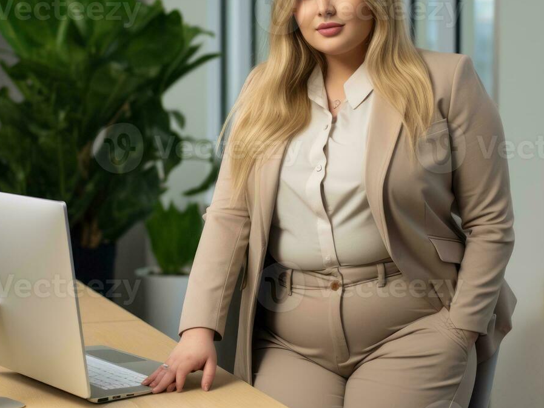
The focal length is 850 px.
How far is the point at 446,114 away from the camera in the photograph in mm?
1892

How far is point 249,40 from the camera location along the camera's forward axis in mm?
6127

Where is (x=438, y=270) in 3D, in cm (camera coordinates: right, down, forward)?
(37, 15, 189)

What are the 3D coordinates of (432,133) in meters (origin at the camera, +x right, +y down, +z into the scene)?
(0.35, -0.16, 1.86)

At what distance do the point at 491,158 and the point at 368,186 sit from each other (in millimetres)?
303

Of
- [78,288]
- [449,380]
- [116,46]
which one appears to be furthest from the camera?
[116,46]

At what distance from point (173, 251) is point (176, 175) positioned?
3.91 feet

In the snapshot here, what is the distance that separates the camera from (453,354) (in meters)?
1.81

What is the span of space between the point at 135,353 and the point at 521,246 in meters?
1.77

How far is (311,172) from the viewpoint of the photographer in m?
1.89

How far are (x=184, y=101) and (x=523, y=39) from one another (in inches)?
134

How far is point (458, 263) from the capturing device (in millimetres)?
1932

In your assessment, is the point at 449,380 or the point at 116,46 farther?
the point at 116,46

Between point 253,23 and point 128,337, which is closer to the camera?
point 128,337

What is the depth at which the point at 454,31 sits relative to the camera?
12.2 ft

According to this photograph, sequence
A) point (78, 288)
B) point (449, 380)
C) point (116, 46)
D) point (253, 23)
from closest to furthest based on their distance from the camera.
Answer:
point (449, 380), point (78, 288), point (116, 46), point (253, 23)

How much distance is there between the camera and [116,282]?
544 centimetres

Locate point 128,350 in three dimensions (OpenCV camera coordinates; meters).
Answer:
(-0.32, 0.32, 1.92)

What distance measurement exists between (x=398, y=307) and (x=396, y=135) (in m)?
0.37

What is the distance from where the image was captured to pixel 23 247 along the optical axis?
4.78 feet

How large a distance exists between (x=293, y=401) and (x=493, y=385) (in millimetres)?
1722

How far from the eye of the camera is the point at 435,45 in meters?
3.85
